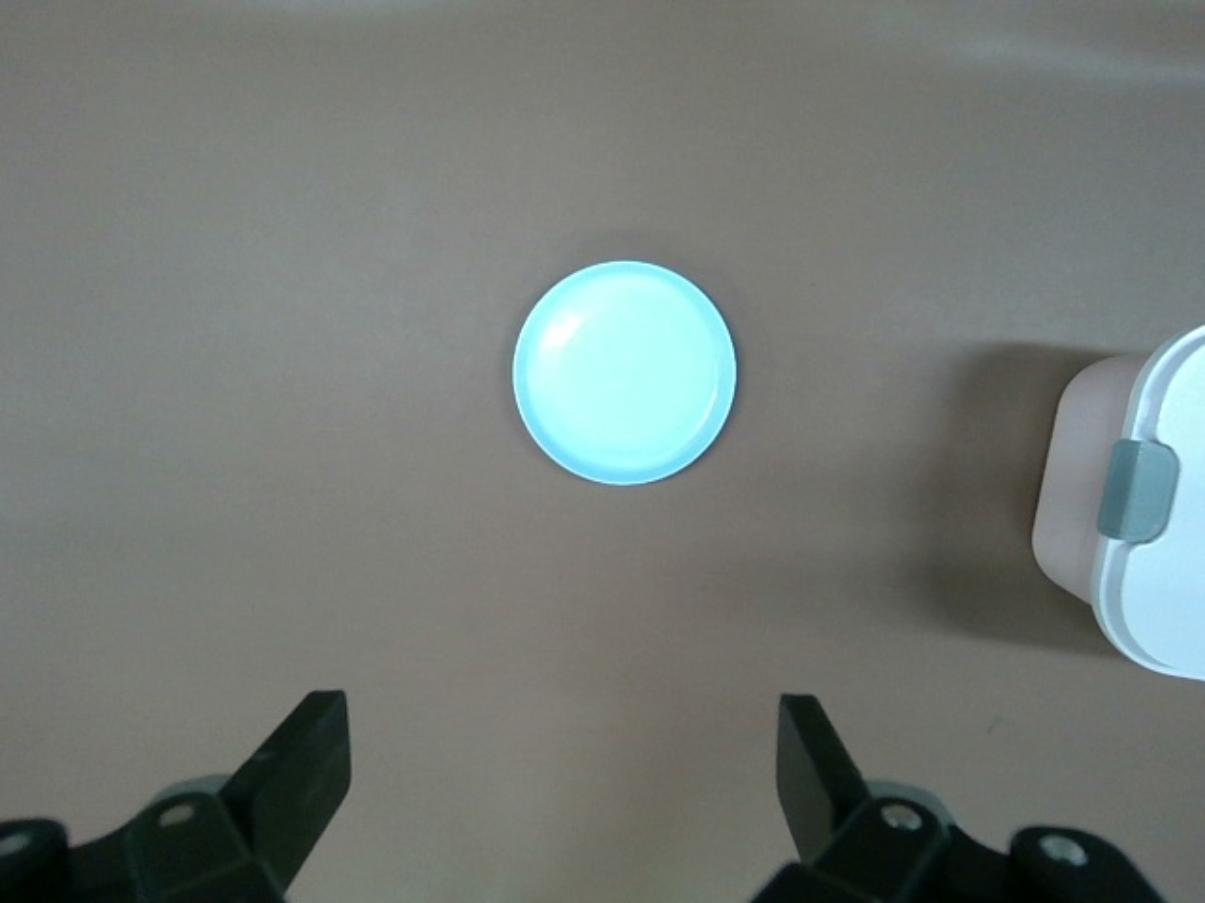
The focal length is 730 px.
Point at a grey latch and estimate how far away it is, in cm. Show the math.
Pixel: (1134, 493)
Endpoints: (1129, 544), (1149, 441)
Apparent size = √((1149 - 1129)² + (544 - 441)²) = 105 px
Real size ≈ 6.8 cm
Depth = focal length · real size / apparent size = 730 · 6.8 / 105 = 47.3 cm
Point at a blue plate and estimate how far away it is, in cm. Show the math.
Pixel: (622, 369)
Endpoints: (513, 373), (737, 373)
Apparent size = 737 - 513 = 224 px
Real size ≈ 18.7 cm
Depth = focal length · real size / apparent size = 730 · 18.7 / 224 = 60.9 cm
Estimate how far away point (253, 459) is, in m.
0.649
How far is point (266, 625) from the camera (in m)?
0.667
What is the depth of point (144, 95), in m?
0.617
